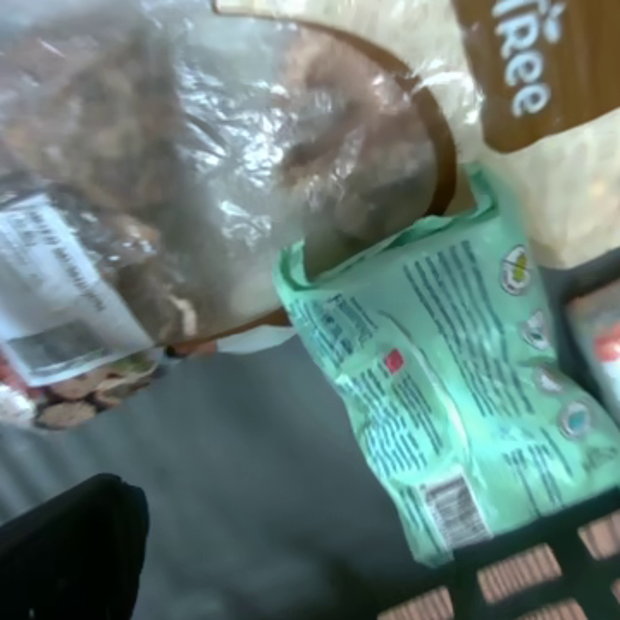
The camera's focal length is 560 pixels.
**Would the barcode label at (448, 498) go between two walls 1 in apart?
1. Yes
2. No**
1

